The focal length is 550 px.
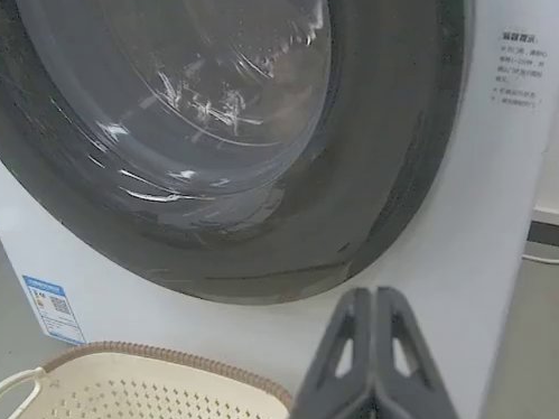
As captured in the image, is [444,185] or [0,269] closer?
[444,185]

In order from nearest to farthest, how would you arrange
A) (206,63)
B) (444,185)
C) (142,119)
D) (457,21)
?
(457,21)
(444,185)
(206,63)
(142,119)

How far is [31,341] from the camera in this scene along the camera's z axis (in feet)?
2.822

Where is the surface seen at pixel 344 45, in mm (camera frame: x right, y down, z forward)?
(42, -105, 365)

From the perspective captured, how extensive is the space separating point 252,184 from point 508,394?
46.8 centimetres

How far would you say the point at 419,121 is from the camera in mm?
339

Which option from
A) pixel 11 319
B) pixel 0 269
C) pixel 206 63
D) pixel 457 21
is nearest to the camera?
pixel 457 21

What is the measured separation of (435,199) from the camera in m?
0.422

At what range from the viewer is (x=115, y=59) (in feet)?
1.812

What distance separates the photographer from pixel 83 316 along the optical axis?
29.32 inches

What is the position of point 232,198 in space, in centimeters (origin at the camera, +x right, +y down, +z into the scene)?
(-4.0, -0.8, 49.4)

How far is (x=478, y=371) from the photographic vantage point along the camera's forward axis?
0.486 m

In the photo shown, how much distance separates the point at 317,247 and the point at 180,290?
17.2 centimetres

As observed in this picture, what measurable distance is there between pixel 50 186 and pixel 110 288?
0.535ft

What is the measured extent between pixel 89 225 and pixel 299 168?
0.249 m

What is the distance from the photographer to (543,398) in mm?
677

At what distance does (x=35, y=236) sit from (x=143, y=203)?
0.763ft

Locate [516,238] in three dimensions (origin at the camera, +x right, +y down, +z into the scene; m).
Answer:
(0.183, 0.021, 0.404)

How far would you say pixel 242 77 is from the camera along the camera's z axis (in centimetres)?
49.3

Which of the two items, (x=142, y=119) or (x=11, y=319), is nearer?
(x=142, y=119)

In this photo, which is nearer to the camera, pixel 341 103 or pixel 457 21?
pixel 457 21

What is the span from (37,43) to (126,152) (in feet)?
0.394

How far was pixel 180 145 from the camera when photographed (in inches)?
22.16
